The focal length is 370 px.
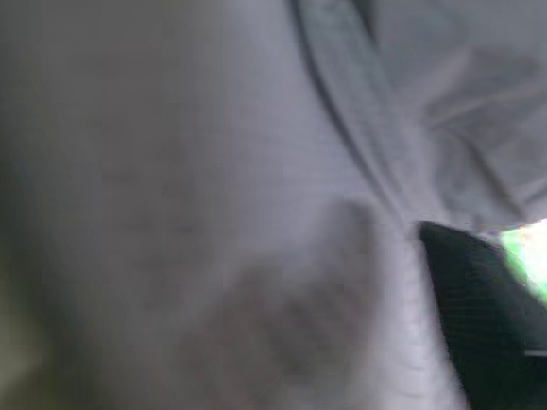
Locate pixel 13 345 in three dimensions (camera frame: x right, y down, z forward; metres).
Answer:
(-0.042, 0.023, 0.060)

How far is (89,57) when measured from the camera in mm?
61

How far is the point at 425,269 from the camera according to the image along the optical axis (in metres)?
0.09

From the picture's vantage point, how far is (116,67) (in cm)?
6.3

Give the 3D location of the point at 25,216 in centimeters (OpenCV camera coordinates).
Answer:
(-3.7, 0.2, 5.5)

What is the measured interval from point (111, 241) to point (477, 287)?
2.60 inches

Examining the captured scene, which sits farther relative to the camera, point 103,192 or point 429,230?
point 429,230

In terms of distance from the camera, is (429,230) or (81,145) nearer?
(81,145)

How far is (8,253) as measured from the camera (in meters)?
0.06

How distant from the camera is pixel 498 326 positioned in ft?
0.20

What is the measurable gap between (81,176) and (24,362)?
0.103 feet

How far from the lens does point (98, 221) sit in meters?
0.06

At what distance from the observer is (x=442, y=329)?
0.07m

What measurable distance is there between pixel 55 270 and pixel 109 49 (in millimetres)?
37

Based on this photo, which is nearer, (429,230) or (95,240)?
(95,240)

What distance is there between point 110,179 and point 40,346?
0.03 metres

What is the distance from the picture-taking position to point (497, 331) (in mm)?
62

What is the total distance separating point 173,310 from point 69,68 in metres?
0.04

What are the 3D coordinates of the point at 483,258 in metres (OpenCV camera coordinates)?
(0.043, 0.011, 0.076)

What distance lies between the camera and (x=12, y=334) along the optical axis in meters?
0.06

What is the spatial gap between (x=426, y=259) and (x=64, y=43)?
0.281 ft
